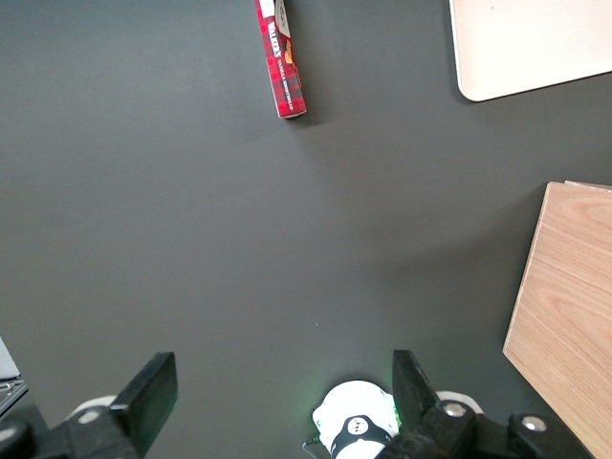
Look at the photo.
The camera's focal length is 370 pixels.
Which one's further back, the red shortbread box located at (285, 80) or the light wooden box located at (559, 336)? the light wooden box
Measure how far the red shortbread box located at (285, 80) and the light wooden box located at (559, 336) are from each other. about 58.4 cm
